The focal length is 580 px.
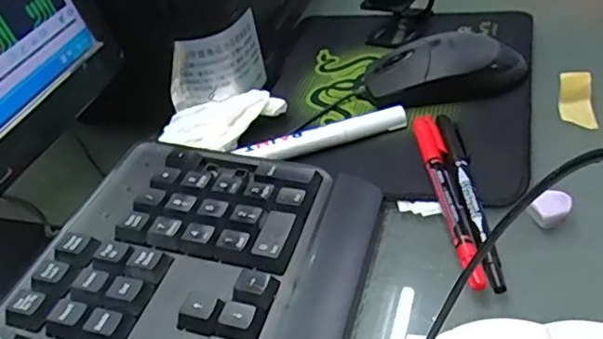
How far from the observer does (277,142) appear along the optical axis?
0.383 m

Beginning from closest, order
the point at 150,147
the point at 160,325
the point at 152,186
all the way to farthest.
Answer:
the point at 160,325 < the point at 152,186 < the point at 150,147

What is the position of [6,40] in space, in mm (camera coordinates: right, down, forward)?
(-162, -71, 316)

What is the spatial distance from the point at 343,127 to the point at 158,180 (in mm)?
129

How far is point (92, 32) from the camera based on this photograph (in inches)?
14.81

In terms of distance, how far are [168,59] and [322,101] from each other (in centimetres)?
12.0

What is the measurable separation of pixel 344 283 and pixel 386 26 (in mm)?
300

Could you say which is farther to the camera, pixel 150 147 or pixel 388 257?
pixel 150 147

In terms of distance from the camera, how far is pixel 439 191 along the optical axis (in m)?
0.330

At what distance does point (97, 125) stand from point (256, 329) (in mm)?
276

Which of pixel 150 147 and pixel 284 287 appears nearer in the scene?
pixel 284 287

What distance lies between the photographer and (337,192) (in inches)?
13.02

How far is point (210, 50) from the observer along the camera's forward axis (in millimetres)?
392

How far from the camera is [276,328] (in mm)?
263

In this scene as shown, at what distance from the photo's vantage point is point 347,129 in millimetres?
389

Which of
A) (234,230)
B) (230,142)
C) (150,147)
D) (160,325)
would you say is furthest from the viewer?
(230,142)

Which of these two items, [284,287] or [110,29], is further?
[110,29]

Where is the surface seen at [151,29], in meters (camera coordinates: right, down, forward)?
(-0.100, -0.093, 0.384)

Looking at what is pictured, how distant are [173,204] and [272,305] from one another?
0.085m

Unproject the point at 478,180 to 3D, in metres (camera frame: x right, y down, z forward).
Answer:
(0.105, 0.006, 0.341)

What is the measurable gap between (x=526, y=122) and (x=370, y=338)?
0.636ft

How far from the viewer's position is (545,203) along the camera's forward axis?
30.9cm

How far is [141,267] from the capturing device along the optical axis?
283 mm
